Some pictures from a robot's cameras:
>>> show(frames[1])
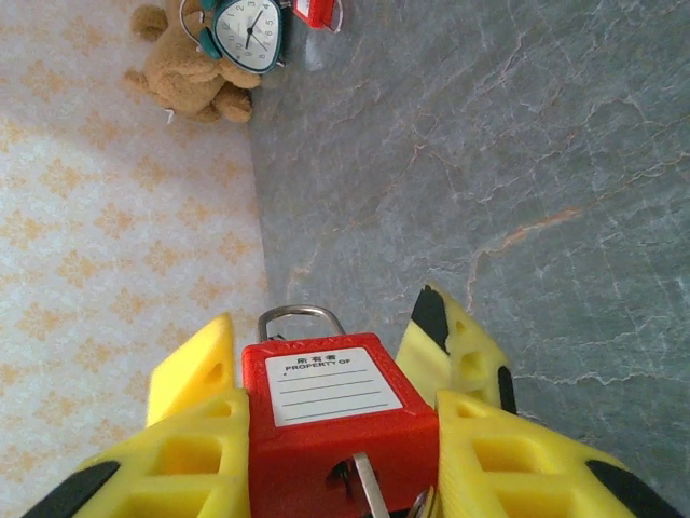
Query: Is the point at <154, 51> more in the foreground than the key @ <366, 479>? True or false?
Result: false
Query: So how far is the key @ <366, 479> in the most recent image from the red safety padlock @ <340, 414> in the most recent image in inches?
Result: 0.5 in
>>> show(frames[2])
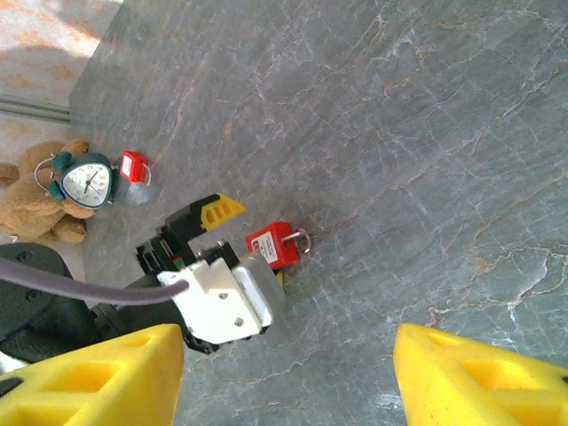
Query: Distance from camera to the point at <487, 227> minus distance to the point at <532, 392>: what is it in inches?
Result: 6.1 in
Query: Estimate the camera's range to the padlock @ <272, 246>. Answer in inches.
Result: 12.3 in
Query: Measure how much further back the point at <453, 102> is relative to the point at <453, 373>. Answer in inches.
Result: 6.3 in
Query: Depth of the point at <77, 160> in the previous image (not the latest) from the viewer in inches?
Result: 25.3 in
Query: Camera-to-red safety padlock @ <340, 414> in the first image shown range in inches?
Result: 3.2 in
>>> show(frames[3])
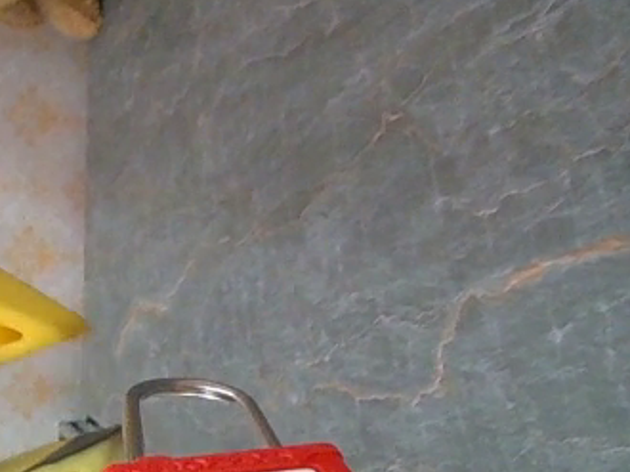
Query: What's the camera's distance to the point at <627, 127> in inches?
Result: 9.7 in
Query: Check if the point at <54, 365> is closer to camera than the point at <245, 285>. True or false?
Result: false
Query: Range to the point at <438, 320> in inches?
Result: 12.3 in
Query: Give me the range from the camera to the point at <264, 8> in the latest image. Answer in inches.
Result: 17.3 in
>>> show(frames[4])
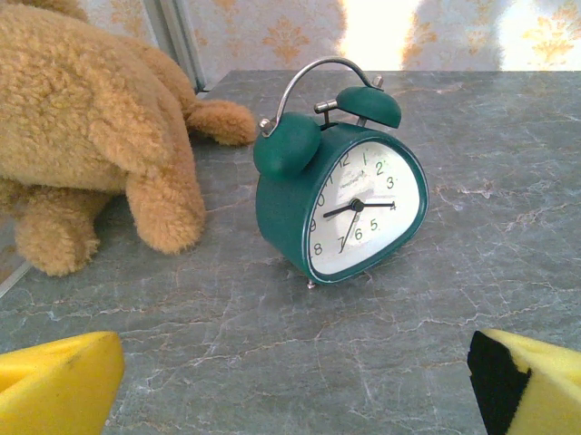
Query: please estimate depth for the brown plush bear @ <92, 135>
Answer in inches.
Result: 7.5 in
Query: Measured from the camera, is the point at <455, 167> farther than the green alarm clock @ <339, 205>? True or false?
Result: true
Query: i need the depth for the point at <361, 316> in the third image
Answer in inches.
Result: 14.0 in
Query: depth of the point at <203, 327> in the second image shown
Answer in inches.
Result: 9.1 in
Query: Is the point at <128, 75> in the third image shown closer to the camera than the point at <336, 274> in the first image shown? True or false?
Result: false
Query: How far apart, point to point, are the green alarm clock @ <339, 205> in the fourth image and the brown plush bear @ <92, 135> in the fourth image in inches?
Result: 5.4 in
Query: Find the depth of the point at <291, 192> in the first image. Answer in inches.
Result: 21.8 in
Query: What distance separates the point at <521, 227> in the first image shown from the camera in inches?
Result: 9.4 in
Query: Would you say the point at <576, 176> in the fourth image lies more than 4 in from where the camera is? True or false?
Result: true
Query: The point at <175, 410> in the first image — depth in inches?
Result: 4.5 in
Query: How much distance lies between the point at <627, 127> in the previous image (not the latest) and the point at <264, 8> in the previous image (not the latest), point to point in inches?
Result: 9.9 in
